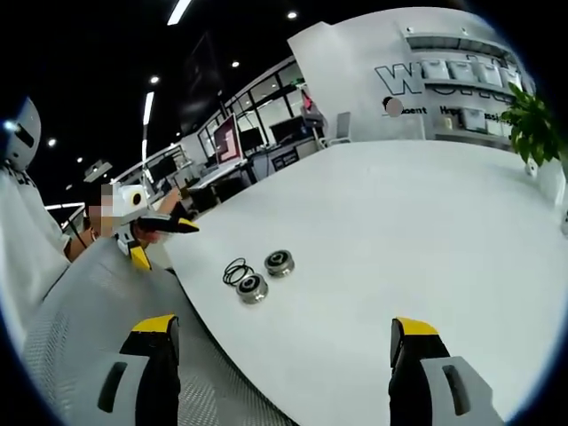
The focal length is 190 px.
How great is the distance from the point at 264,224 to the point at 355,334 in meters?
0.319

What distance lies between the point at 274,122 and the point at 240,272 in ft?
13.552

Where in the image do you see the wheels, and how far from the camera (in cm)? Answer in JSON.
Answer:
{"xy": [252, 287], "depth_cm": 23.0}

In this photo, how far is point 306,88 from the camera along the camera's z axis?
6.851ft

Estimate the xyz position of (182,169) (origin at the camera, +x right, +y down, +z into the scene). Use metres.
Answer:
(-2.415, -1.351, 3.788)

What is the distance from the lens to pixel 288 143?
2303 mm

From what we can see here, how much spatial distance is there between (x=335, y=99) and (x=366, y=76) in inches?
21.47

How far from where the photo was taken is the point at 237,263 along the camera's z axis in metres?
0.325

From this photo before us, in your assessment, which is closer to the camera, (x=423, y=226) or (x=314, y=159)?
(x=423, y=226)

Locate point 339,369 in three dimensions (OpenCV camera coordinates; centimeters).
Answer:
(4.8, 12.5, 12.6)

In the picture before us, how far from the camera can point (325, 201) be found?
428 millimetres

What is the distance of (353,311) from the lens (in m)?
0.175

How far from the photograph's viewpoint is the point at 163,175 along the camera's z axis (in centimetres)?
306.5

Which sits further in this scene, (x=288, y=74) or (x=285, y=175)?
(x=288, y=74)

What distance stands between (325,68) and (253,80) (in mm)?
2059

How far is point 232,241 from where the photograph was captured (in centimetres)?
40.4

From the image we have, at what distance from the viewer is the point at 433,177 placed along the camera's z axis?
36.4 centimetres

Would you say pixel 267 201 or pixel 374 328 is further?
pixel 267 201
